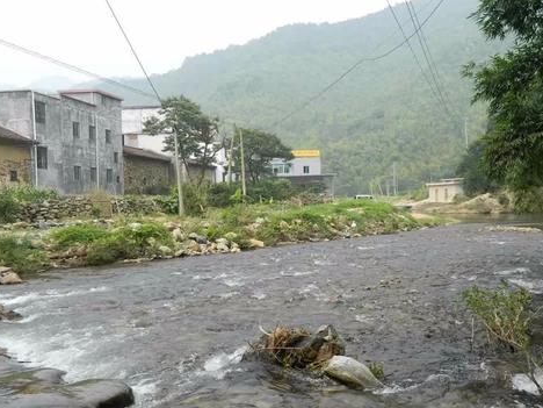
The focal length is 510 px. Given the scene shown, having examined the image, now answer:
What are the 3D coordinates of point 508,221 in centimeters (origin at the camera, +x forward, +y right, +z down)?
(3415, 1638, 120)

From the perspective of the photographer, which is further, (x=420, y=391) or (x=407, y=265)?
(x=407, y=265)

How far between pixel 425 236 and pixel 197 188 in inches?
579

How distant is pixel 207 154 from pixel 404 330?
38447mm

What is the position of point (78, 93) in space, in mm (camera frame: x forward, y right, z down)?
(38467, -13913, -7944)

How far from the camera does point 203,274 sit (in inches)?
544

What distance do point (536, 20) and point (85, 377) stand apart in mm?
9207

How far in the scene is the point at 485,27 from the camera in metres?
9.73

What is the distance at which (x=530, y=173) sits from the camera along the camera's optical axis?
10548 mm

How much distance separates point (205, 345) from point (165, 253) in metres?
11.5

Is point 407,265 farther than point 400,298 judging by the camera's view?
Yes

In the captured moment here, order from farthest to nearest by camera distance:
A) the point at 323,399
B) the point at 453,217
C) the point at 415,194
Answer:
the point at 415,194 > the point at 453,217 > the point at 323,399

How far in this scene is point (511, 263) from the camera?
14217 millimetres

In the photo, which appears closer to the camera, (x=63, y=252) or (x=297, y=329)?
(x=297, y=329)

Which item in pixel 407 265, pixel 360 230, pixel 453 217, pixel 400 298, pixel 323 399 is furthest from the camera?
pixel 453 217

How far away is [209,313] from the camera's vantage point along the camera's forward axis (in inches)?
359

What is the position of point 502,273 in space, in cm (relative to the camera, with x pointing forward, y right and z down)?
(1242, 583, 175)

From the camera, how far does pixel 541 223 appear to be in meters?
30.7

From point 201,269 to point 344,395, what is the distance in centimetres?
1044

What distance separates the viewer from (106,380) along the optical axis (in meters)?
5.51

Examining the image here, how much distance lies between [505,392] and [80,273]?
1253 centimetres

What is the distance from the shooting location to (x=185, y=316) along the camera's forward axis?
8.93 m

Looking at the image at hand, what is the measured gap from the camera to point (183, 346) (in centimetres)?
703
